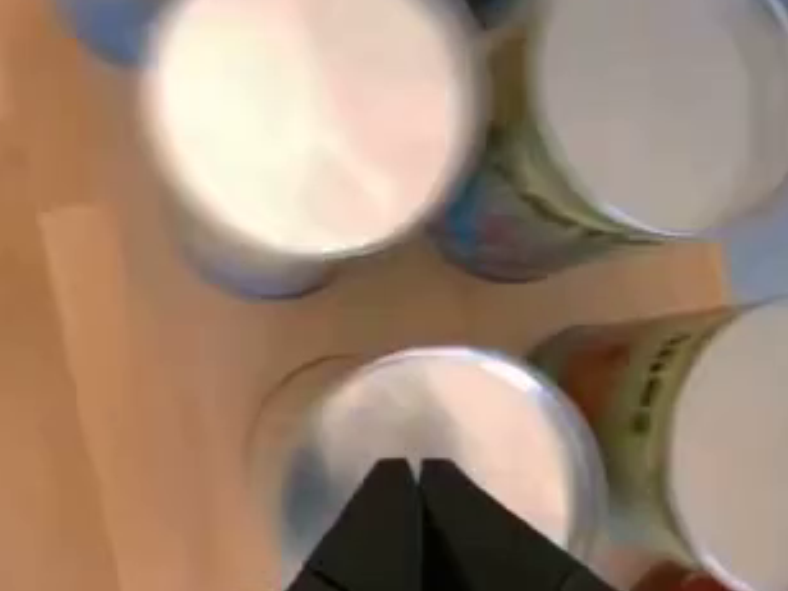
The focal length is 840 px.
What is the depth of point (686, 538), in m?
0.177
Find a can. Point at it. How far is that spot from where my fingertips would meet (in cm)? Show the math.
Where the fingertips would meet: at (402, 516), depth ≈ 10.9 cm
Can: at (313, 95), depth ≈ 16.7 cm
Ahead = object depth - fingertip depth = 16.7 - 10.9 = 5.8 cm
Right of the fingertips ≈ -1.2 cm
Down from the fingertips ≈ -7.4 cm
Straight-line distance = sqrt(ahead^2 + right^2 + down^2) = sqrt(5.8^2 + (-1.2)^2 + (-7.4)^2) = 9.5 cm
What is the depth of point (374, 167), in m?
0.168
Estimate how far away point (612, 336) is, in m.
0.227
